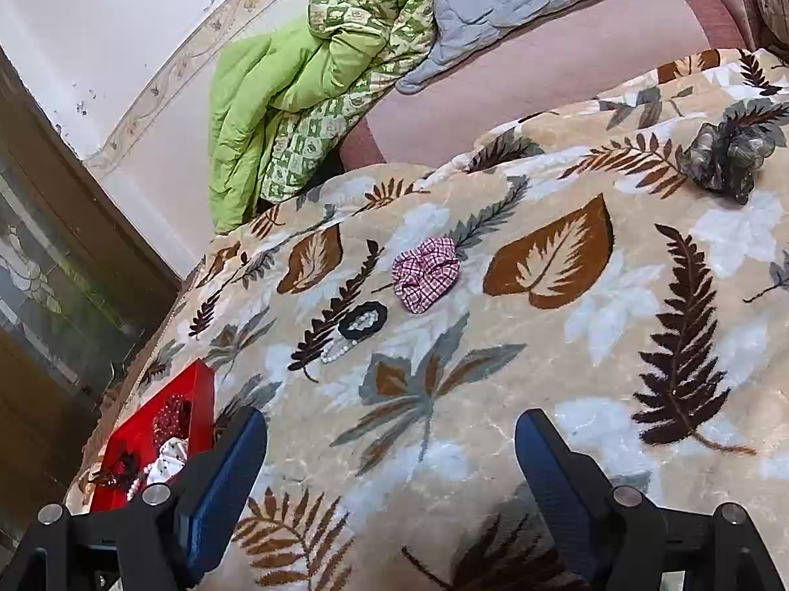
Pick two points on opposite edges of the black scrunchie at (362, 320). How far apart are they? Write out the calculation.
Physical size ≈ 5.8 cm
Edges: (342, 335), (385, 306)
Size in the image = √((385 - 342)² + (335 - 306)²) = 52 px
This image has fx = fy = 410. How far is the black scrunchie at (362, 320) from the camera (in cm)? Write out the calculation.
Distance = focal length × physical size / size in the image = 410 × 5.8 / 52 = 45.7 cm
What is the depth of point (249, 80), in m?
0.714
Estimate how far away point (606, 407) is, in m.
0.220
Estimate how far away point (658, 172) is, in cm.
34.8
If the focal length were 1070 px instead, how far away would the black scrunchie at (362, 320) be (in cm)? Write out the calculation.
Distance = focal length × physical size / size in the image = 1070 × 5.8 / 52 = 119.3 cm
